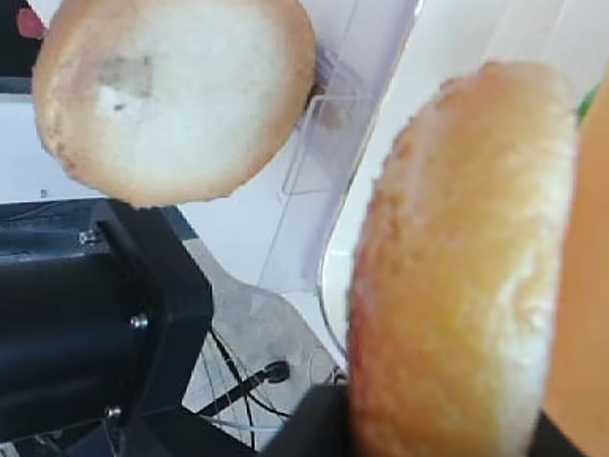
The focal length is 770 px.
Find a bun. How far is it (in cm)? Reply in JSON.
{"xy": [177, 65], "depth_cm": 25.6}
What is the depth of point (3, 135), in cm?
91.6
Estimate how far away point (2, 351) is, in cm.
38.5
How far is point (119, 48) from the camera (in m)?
0.240
